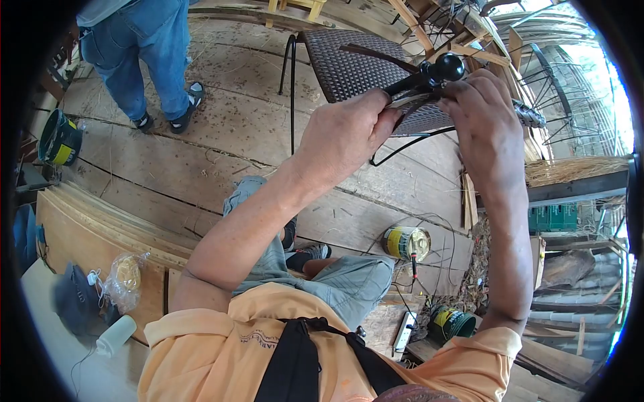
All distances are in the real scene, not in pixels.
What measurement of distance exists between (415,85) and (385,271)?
1.837 feet

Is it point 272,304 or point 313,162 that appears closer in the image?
point 313,162

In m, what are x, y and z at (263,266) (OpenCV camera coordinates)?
(-0.160, 0.145, 0.477)

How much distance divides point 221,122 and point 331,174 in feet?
2.805

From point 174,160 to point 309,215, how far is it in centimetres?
68.7

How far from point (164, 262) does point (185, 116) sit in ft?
2.179

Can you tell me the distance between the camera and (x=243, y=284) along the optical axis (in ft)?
1.350

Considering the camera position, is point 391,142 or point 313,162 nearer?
point 313,162

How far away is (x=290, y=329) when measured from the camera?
241 mm

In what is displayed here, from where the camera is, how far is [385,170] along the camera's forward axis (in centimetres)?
106.7

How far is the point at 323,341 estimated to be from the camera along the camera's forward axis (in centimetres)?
25.8

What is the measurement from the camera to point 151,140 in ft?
2.180

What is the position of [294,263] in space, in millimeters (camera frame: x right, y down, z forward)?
(-132, 218, 781)

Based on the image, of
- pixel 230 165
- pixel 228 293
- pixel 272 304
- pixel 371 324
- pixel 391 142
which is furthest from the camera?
pixel 391 142

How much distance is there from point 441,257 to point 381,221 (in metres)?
0.587

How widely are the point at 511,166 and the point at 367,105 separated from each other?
139 mm

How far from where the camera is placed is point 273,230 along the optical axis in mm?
221

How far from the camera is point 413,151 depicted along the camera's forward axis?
114.4cm

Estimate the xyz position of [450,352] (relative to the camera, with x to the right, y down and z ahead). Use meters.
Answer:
(0.183, 0.216, 0.209)

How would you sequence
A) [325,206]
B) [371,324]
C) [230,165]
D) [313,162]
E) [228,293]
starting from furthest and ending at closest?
[325,206]
[230,165]
[371,324]
[228,293]
[313,162]

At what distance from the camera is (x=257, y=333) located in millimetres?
207

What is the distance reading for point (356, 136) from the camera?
6.76 inches

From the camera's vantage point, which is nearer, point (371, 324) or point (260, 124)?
point (371, 324)
